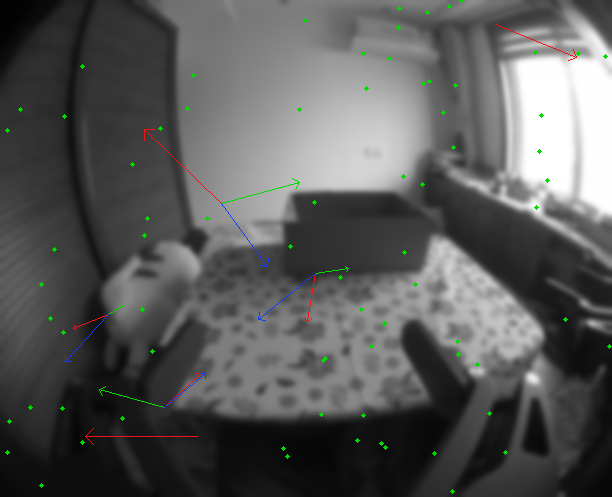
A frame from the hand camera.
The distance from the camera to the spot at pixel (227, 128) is 185.7 centimeters.
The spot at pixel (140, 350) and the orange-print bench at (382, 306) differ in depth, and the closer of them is the orange-print bench at (382, 306).
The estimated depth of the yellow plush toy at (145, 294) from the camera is 52.7 centimeters.
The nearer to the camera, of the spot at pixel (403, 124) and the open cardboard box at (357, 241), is the open cardboard box at (357, 241).
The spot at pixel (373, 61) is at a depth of 160.1 centimeters.
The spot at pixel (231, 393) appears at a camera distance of 24.2 centimeters.
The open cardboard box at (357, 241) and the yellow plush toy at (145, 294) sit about 55.6 centimeters from each other.
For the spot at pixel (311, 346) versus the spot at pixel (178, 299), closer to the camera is the spot at pixel (311, 346).
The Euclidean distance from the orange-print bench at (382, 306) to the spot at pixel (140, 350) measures 57.9 centimeters.
